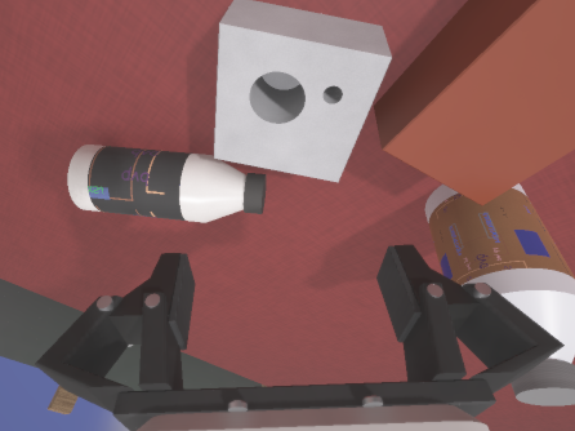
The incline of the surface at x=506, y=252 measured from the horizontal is 90°.
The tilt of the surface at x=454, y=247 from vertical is 0°.
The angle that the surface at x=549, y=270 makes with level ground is 90°.
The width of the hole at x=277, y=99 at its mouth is 1 inch.
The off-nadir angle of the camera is 48°.
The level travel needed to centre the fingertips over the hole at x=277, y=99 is 1 inch.
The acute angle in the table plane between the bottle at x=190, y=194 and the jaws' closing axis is 1°.
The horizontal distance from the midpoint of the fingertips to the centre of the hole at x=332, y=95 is 1 inch.
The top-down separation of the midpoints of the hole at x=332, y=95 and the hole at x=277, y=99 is 1 inch.
